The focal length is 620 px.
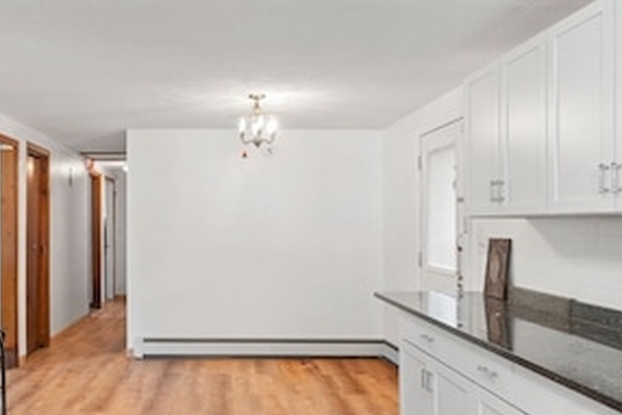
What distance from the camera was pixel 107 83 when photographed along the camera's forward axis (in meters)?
4.05

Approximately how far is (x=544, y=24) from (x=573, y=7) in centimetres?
23

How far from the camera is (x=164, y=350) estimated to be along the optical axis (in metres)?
5.93

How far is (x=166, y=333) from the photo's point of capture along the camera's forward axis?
5.94 metres

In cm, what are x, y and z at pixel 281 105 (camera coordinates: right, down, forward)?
(-27, -81, 498)

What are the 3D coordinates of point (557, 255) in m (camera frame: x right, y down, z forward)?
(1.20, 0.25, 3.30)

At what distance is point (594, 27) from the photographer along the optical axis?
238 cm

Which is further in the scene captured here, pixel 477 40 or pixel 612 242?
pixel 477 40

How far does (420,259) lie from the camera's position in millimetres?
5366

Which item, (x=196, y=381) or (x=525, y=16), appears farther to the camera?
(x=196, y=381)

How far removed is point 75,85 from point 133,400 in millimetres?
2345

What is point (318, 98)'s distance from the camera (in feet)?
15.7

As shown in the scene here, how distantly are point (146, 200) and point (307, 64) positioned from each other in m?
2.80

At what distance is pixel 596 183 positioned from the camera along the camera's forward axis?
2.34m

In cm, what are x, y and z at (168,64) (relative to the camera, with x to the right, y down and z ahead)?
(-87, -86, 365)

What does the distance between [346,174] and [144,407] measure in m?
3.12

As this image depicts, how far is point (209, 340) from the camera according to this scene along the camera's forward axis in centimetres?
602

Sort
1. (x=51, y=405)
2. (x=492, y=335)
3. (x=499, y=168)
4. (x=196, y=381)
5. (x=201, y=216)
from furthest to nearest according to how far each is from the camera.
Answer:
(x=201, y=216), (x=196, y=381), (x=51, y=405), (x=499, y=168), (x=492, y=335)

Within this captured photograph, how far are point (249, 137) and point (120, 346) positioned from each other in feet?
10.0

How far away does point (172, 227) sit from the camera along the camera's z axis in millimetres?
6009

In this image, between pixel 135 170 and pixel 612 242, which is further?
pixel 135 170

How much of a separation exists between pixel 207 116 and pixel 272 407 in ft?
8.24

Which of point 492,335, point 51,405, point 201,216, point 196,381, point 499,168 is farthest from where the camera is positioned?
point 201,216
